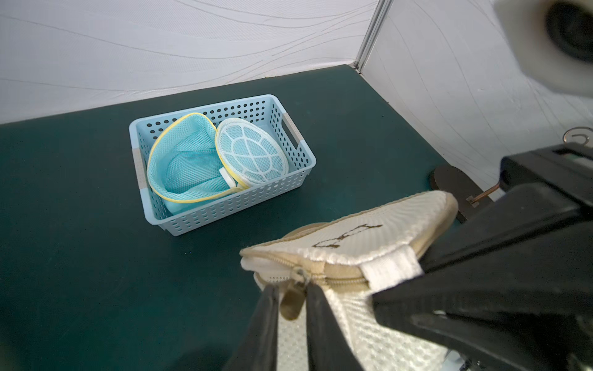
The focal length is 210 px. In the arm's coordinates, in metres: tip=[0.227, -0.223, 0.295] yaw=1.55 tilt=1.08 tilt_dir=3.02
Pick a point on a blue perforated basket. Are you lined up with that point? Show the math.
Blue perforated basket: pixel (205, 110)
Where the gripper would land if lowered straight down: (261, 321)
Gap right in the picture ≈ -0.147 m
Gap up in the picture ≈ 0.344 m
Picture right, in the arm's axes = (cos(yaw), sin(yaw)) = (cos(1.55), sin(1.55)) = (0.021, 1.000)
Picture up, in the arm's axes = (-sin(yaw), cos(yaw)) = (-1.000, 0.021)
Move = gap right × picture right + gap up × picture up = -0.147 × (0.021, 1.000) + 0.344 × (-1.000, 0.021) = (-0.347, -0.140) m
Goal = tip + move = (0.227, -0.223) + (-0.347, -0.140) = (-0.120, -0.363) m
Distance to move = √((-0.347)² + (-0.140)²) = 0.374 m
Lined up (within 0.02 m)? 0.374 ≥ 0.02, so no
